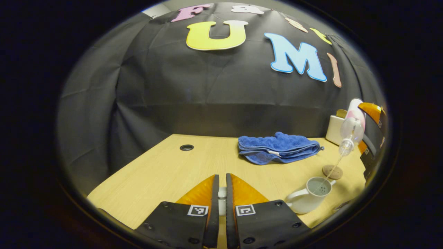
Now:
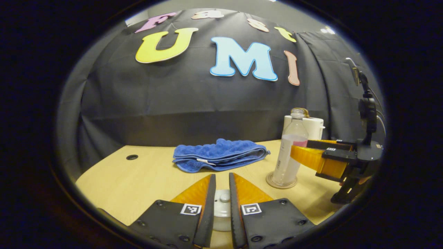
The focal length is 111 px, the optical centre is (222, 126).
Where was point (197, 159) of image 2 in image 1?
[268, 151]
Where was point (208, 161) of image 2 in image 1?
[278, 153]
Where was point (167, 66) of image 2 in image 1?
[226, 56]
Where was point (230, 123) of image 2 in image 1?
[287, 118]
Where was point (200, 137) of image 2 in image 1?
[259, 130]
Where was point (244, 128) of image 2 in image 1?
[298, 123]
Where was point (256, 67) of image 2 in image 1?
[309, 67]
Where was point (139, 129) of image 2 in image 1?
[194, 118]
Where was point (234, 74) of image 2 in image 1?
[292, 71]
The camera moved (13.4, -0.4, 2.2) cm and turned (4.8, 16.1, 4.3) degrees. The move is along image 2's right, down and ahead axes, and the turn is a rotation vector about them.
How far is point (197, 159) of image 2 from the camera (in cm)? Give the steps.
In image 1: (268, 151)
Lens distortion: too large to triangulate
Estimated depth ≈ 31.7 cm
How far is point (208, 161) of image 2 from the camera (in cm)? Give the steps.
In image 1: (278, 153)
Lens distortion: too large to triangulate
Estimated depth ≈ 31.8 cm
